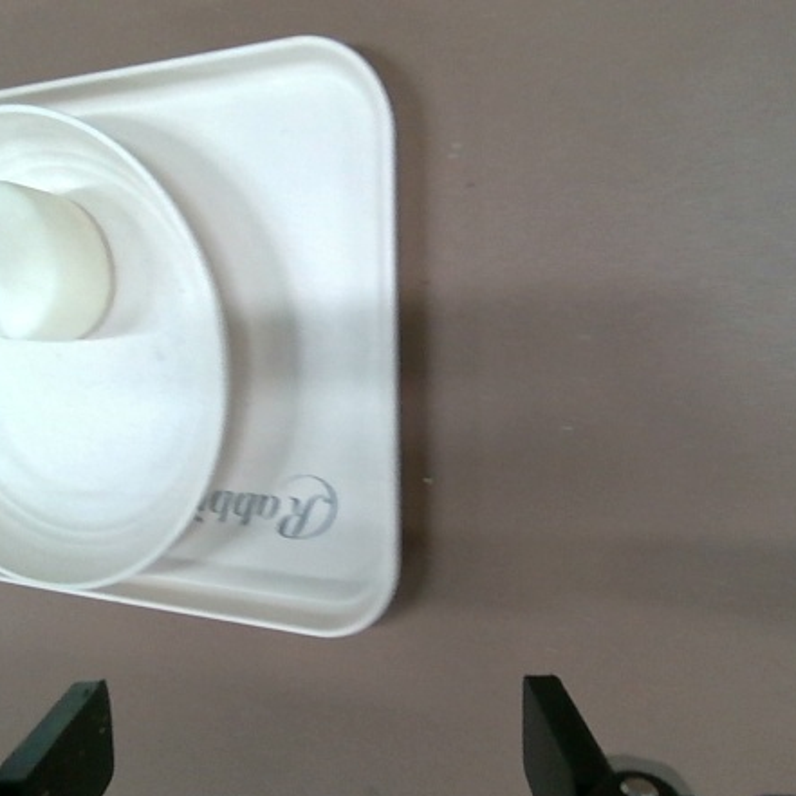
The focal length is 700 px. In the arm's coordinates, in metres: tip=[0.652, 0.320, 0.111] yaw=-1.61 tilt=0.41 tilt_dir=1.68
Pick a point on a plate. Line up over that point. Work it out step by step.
Plate: pixel (64, 455)
Spot straight below the gripper: (449, 543)
Error right in the picture ~ -0.183 m
Error up in the picture ~ 0.024 m
Picture right, in the arm's axes = (cos(yaw), sin(yaw)) = (cos(-1.61), sin(-1.61)) = (-0.039, -0.999)
Picture up, in the arm's axes = (-sin(yaw), cos(yaw)) = (0.999, -0.039)
Move = error right * picture right + error up * picture up = -0.183 * (-0.039, -0.999) + 0.024 * (0.999, -0.039) = (0.031, 0.182) m
Target = tip + move = (0.652, 0.320) + (0.031, 0.182) = (0.683, 0.502) m
Length of the move = sqrt(0.031**2 + 0.182**2) = 0.185 m
Lined up before the move (within 0.02 m)? 0.185 >= 0.02, so no
